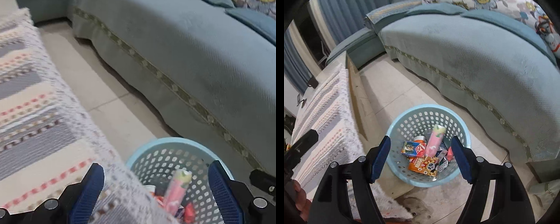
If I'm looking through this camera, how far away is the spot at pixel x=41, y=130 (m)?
Around 0.214 m.
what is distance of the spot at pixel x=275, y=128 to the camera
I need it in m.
It's roughly 0.434 m from the lens.
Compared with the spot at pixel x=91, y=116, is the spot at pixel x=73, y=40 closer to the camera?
nope
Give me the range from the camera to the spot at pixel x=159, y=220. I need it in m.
Maybe 0.177 m.
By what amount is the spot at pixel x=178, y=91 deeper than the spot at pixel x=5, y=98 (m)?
Just about 0.429 m.
